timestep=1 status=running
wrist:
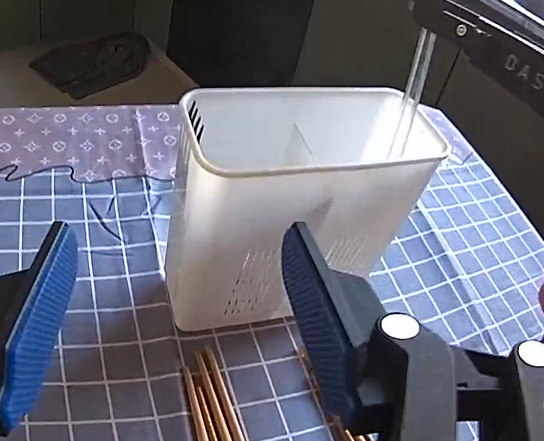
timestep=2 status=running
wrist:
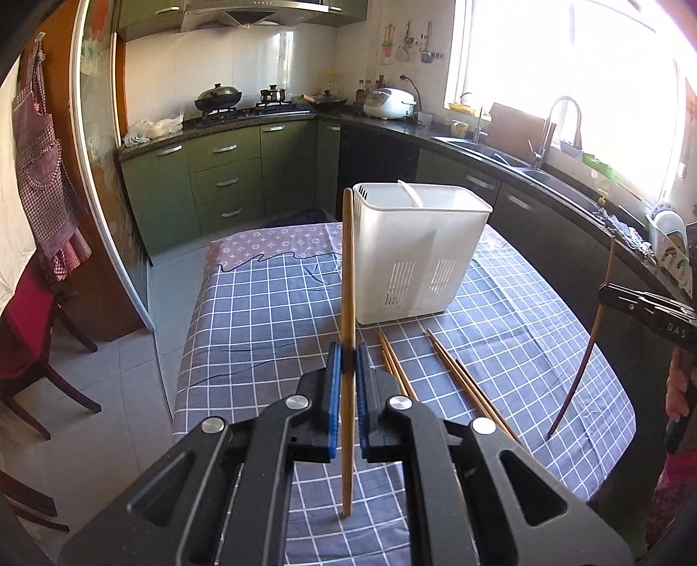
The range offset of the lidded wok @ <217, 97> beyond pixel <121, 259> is 29.7 centimetres.
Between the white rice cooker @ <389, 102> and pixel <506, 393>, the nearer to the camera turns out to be pixel <506, 393>.
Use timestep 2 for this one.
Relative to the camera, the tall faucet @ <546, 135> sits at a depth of 82.3 centimetres.
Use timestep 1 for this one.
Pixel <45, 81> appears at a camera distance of 157.4 centimetres.
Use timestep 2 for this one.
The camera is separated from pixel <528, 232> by 76.1 centimetres.
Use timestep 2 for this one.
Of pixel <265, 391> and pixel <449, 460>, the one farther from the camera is pixel <265, 391>.
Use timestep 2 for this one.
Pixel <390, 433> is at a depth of 6.9 centimetres.
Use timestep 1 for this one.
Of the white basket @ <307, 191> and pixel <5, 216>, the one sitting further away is pixel <5, 216>.
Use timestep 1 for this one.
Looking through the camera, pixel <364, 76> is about 108.3 centimetres away.
